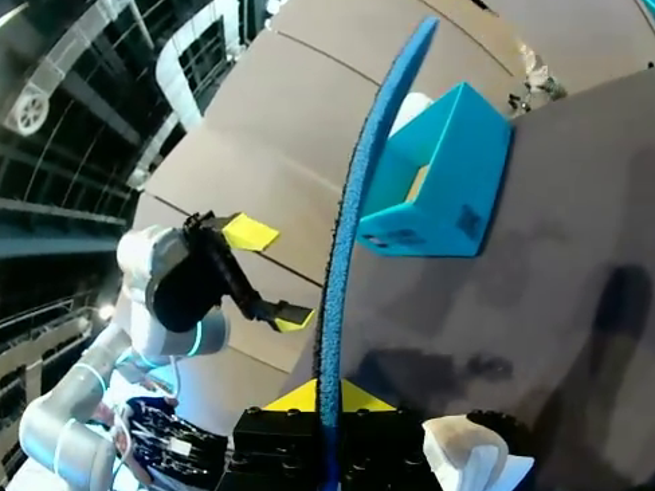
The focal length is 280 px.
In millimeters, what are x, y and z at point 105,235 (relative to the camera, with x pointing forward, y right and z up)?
(4953, -5008, 396)

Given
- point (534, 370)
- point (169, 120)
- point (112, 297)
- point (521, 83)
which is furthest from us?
point (112, 297)

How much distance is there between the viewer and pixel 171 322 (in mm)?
249

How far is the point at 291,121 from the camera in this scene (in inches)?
68.93

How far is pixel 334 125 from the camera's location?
179.2 cm

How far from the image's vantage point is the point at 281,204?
5.735 feet

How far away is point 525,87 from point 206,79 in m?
6.147

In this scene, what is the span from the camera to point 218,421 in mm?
1663

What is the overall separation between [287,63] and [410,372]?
1.965 m

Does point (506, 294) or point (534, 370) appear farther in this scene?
point (506, 294)

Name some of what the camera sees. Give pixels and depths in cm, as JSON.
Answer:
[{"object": "insole", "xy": [352, 215], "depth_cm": 8.4}]

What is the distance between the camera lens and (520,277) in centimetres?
30.0

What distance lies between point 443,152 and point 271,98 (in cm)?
165.4

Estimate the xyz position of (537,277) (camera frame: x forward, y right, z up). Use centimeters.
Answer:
(27.2, 25.4, -3.0)

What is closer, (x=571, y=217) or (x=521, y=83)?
(x=571, y=217)

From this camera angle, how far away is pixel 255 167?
1730 millimetres

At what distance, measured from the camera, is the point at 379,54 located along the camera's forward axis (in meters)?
1.639

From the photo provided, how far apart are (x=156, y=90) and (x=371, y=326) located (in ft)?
20.142
